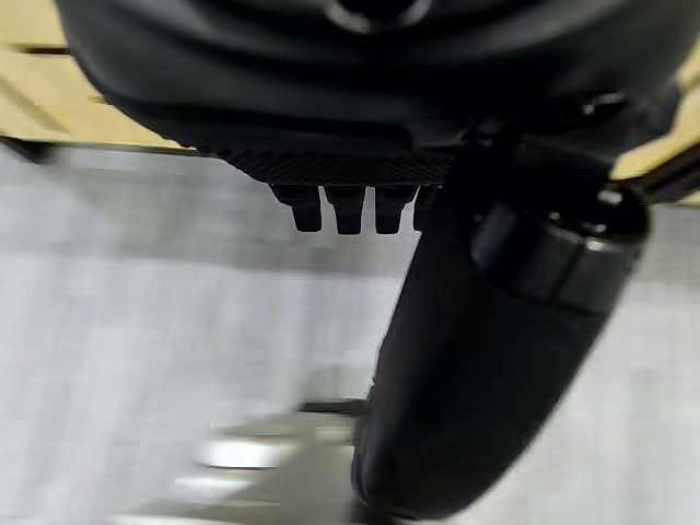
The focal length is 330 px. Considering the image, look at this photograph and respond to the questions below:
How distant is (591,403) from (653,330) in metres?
0.18

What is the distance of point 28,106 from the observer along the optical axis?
1.646 feet

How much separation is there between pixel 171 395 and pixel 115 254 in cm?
29.1

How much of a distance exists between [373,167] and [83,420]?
2.469ft

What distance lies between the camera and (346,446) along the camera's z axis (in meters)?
0.14

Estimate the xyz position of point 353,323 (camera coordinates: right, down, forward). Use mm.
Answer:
(-28, 86, 616)

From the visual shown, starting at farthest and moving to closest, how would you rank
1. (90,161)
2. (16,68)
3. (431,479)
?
(90,161)
(16,68)
(431,479)

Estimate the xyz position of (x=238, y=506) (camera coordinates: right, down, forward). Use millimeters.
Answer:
(-48, 85, 123)

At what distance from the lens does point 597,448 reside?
579mm

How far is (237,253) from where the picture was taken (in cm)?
63.9

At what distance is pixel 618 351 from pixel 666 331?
103 mm

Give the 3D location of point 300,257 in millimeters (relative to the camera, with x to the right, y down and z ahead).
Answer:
(-133, -37, 640)

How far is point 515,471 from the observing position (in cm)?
56.9

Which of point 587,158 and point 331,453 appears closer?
point 587,158

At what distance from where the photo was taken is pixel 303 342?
1.991 ft

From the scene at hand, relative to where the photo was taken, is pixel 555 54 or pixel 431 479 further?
pixel 431 479

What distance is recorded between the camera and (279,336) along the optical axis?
0.61 metres

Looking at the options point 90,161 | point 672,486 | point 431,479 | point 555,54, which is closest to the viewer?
point 555,54

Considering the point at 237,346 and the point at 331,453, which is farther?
the point at 237,346

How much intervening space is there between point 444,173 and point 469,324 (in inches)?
1.40

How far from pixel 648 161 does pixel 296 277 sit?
620mm

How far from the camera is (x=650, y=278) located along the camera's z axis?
0.64 metres

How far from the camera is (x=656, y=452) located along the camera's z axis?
0.58 meters
